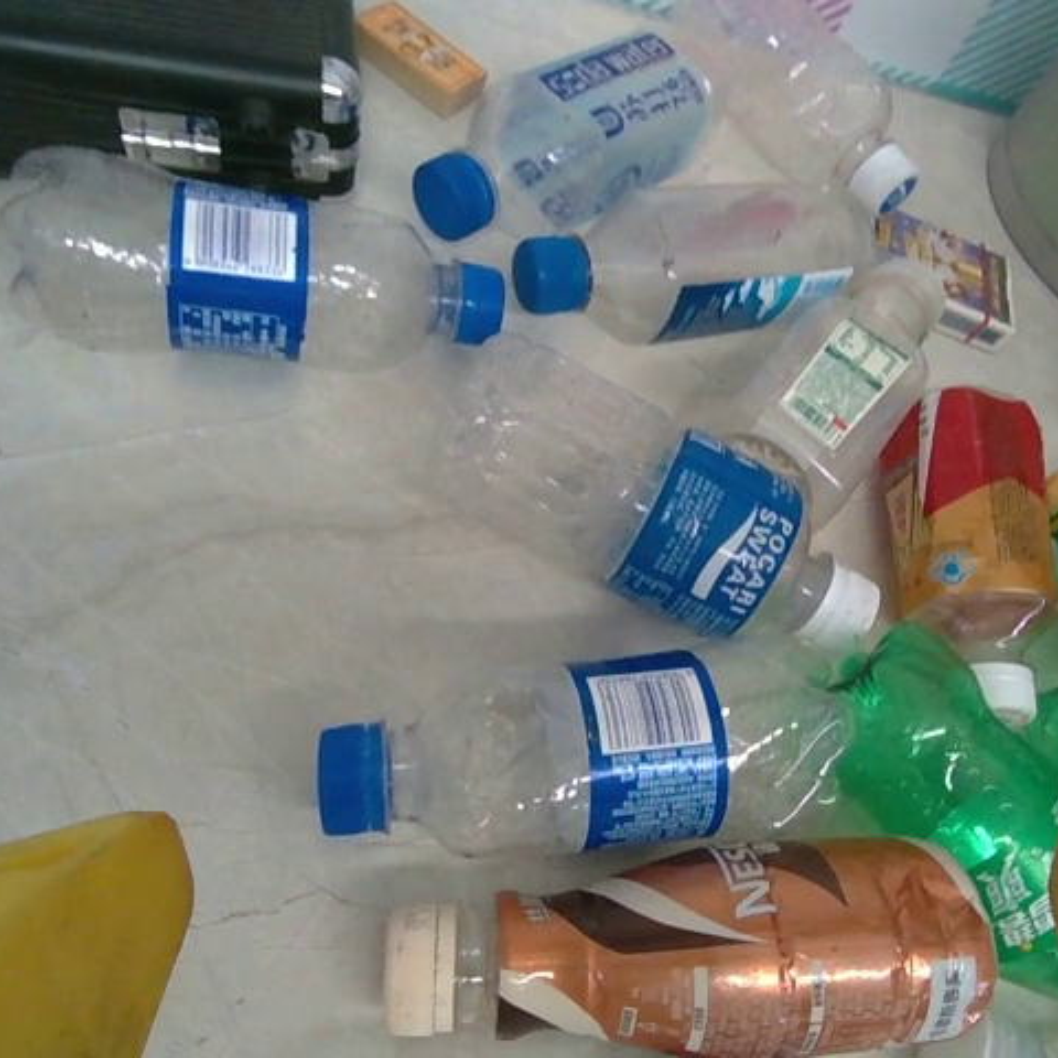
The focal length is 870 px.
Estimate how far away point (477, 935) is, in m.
0.227
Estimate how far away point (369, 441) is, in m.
0.319
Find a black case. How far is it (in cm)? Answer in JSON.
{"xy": [210, 89], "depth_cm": 29.4}
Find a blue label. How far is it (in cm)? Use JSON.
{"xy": [719, 534], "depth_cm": 27.6}
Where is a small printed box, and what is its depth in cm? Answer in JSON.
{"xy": [979, 318], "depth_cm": 44.2}
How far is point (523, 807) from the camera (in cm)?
23.3
